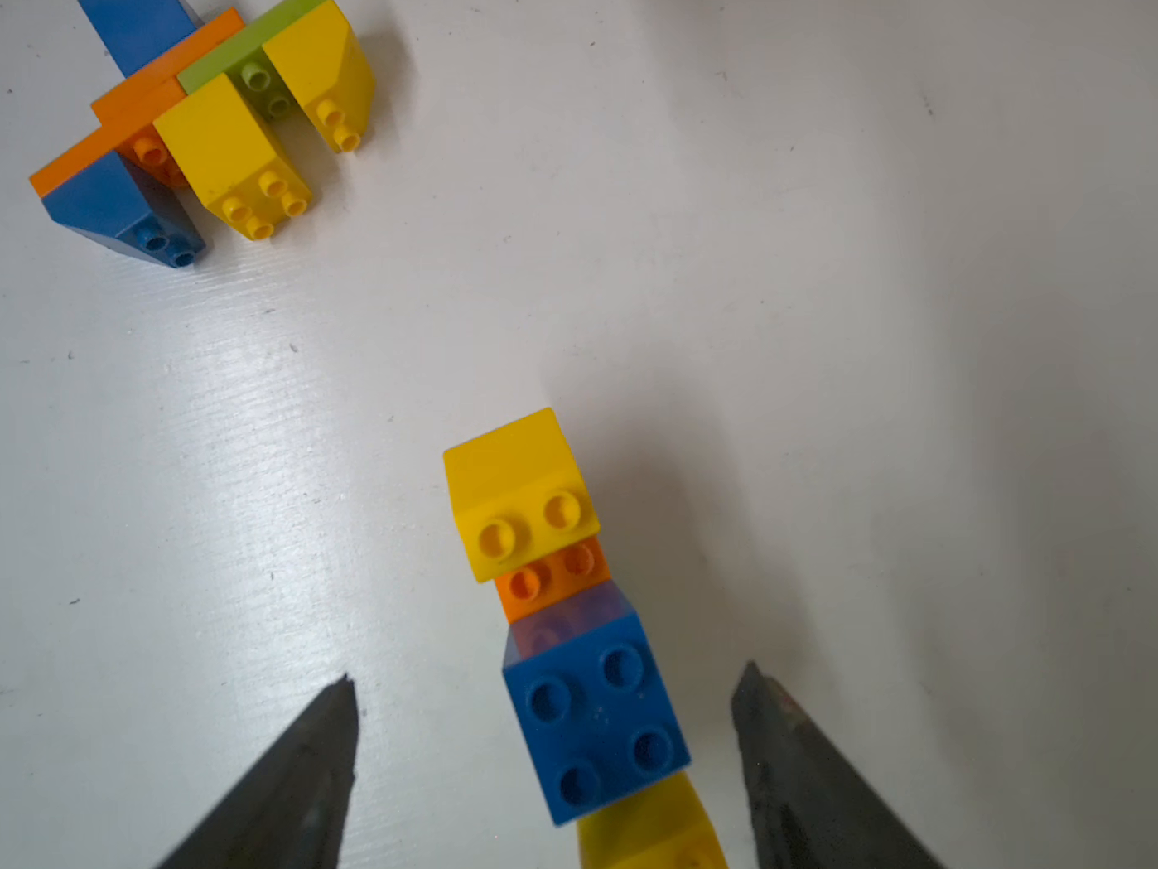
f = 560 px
[request] Compared with 2 cm, is the yellow brick seen at (247, 184) wider?
[1] Yes
[2] No
[reply] 1
[request] The blue brick seen at (589, 697) needs to end up where the yellow brick seen at (247, 184) is; how far left/right, up/down and forward/back should it go by the camera's axes?
[1] right 12 cm / up 14 cm / forward 8 cm
[2] left 12 cm / up 14 cm / forward 8 cm
[3] right 12 cm / down 14 cm / forward 8 cm
[4] left 12 cm / down 14 cm / forward 8 cm
[reply] 2
